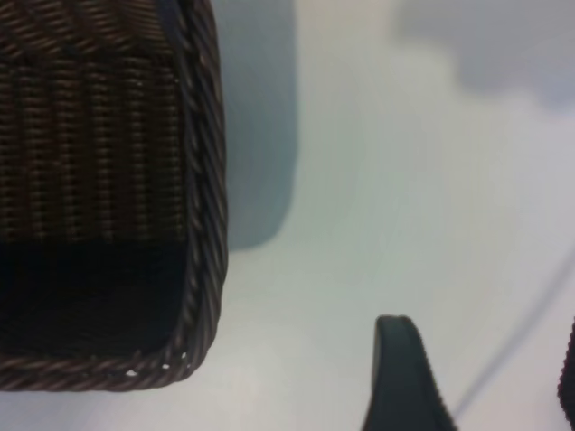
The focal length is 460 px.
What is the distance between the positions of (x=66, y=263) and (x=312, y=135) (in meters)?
0.167

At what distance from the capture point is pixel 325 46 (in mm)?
276

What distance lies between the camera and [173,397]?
286 mm

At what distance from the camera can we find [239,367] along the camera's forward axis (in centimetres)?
28.3

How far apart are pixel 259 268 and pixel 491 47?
0.188 metres

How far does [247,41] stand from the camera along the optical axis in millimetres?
279

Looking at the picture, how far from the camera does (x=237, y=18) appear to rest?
280 mm

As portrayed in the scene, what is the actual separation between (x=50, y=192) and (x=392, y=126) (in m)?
0.209

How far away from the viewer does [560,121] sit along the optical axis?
10.47 inches

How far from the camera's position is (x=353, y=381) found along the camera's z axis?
27.7 cm

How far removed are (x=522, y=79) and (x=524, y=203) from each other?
7.2 cm

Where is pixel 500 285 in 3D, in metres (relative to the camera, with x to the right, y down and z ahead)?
(0.123, 0.041, 0.269)

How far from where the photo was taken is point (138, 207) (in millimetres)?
279

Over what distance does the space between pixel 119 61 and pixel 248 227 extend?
12.3cm

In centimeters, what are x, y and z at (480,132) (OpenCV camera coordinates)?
(11.2, -4.8, 26.9)

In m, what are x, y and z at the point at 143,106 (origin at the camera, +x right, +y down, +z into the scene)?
(-0.086, -0.065, 0.276)

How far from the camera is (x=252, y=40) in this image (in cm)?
27.9

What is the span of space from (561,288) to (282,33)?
220 millimetres
